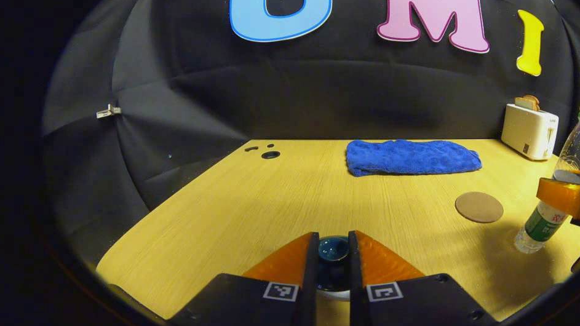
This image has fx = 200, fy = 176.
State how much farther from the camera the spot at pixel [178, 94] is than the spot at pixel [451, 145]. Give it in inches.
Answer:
8.0 inches.
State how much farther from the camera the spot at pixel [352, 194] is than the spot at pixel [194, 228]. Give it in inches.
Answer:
2.0 inches.
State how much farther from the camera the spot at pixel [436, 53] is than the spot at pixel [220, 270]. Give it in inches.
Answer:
4.8 inches.
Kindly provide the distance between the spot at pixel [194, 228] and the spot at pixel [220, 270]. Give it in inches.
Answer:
4.3 inches.
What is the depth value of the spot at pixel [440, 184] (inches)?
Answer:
11.6 inches.
